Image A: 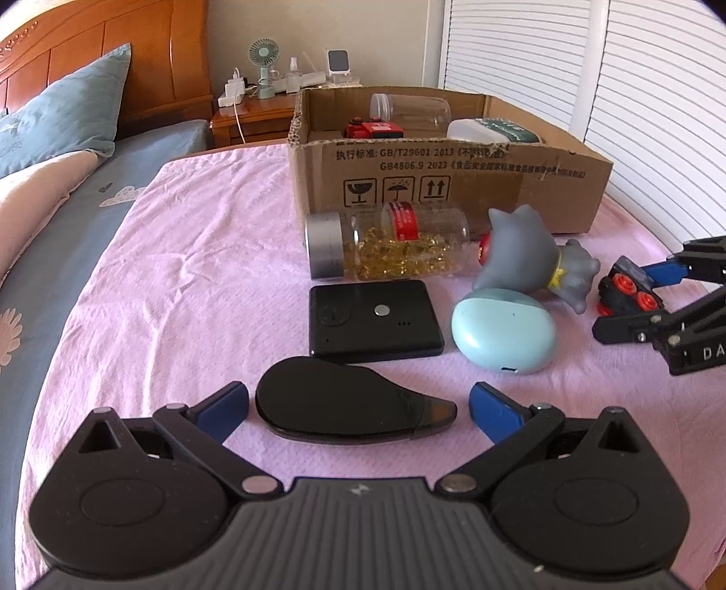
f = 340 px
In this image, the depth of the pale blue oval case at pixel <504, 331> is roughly 15 cm.
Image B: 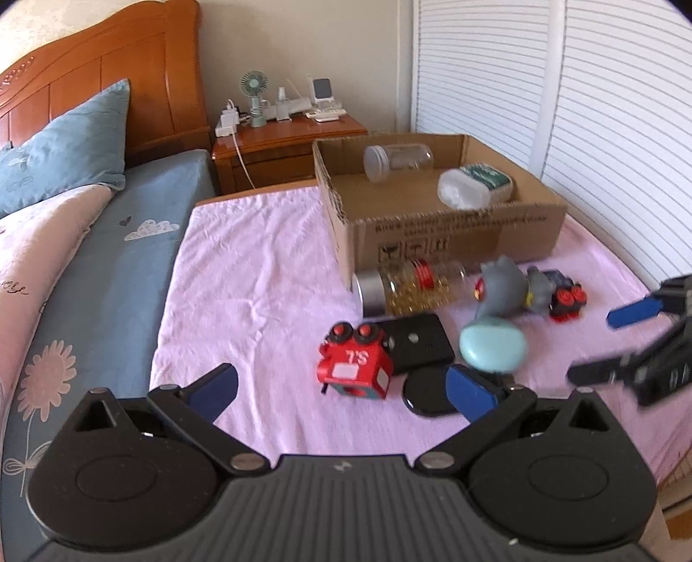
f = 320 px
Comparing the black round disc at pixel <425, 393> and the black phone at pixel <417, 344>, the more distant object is the black phone.
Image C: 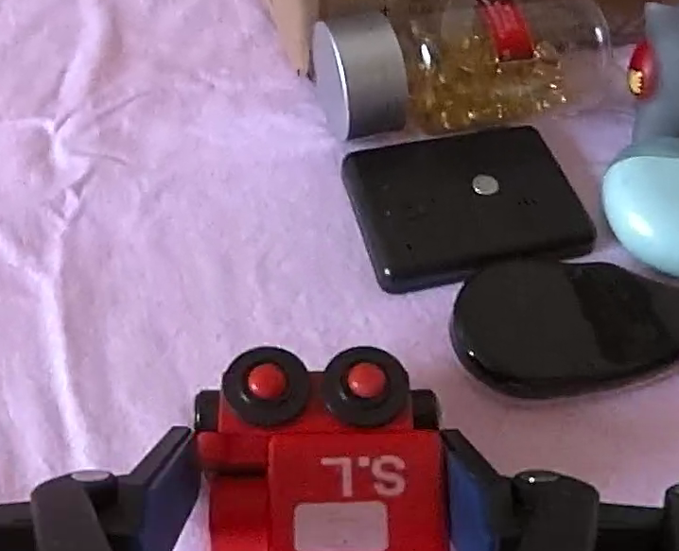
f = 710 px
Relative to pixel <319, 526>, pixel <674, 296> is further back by 5 cm.
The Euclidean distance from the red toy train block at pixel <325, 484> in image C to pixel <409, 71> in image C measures 12 cm.
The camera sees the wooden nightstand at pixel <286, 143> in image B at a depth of 86 cm.
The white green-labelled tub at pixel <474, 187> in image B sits 33 cm from the camera.
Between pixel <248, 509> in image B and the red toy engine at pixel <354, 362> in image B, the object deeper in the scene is the red toy engine at pixel <354, 362> in image B.
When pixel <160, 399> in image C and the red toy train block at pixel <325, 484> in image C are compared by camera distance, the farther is pixel <160, 399> in image C.
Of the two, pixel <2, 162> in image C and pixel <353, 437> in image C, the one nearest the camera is pixel <353, 437> in image C.
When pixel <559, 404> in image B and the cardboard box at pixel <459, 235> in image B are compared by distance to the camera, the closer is pixel <559, 404> in image B.
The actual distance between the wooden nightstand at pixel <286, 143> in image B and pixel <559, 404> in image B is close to 94 cm.
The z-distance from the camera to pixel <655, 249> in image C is 19 cm.
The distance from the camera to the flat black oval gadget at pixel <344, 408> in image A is 13 cm.
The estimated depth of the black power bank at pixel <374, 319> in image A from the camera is 17 cm.
